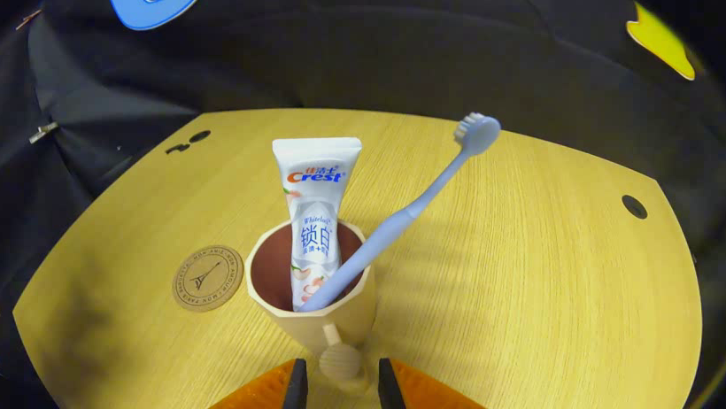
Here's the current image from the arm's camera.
lens-to-toothpaste tube at pixel 314,204 distance (inches): 6.4
distance camera to the coaster at pixel 207,278 (inches): 10.4
the desktop at pixel 521,285 depth value (inches): 9.1
the cup at pixel 355,310 depth (from camera) (inches): 5.9
pixel 519,389 depth (from camera) (inches): 6.1
pixel 148,210 depth from viewpoint (inches): 14.7
